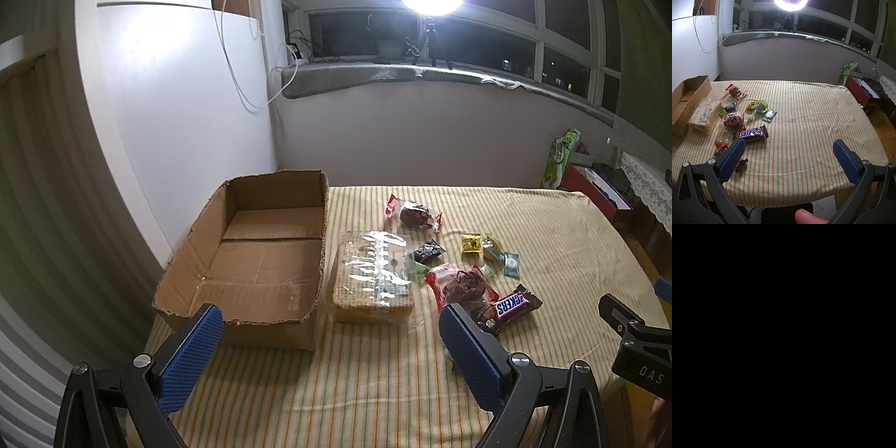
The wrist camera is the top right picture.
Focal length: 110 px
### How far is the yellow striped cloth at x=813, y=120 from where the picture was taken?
approx. 29.6 cm

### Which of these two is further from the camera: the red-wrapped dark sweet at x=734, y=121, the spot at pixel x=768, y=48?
the spot at pixel x=768, y=48

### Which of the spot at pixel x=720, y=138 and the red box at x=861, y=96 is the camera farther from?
the red box at x=861, y=96

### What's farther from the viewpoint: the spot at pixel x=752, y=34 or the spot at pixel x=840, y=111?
the spot at pixel x=752, y=34

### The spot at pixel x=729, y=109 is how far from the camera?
approx. 29.3 cm

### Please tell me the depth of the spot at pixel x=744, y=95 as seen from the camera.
approx. 35.3 cm

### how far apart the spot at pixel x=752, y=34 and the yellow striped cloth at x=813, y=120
approx. 73.2 cm

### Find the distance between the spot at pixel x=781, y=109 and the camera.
approx. 32.2 cm

